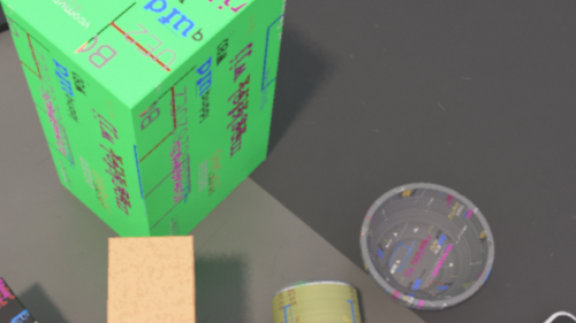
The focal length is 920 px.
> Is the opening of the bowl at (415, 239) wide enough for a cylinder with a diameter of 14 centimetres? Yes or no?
no
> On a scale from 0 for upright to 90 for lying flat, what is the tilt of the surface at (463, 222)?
20°
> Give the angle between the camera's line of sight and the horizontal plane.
62°
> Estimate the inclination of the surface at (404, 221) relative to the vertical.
37°
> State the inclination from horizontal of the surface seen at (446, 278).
47°
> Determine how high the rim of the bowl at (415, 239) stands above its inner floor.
4 centimetres
